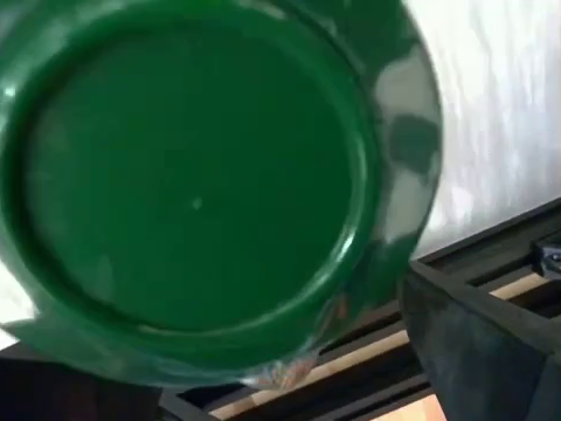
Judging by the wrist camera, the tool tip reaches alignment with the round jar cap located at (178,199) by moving up.
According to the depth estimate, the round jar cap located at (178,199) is 55 mm from the camera.
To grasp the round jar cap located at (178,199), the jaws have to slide left.
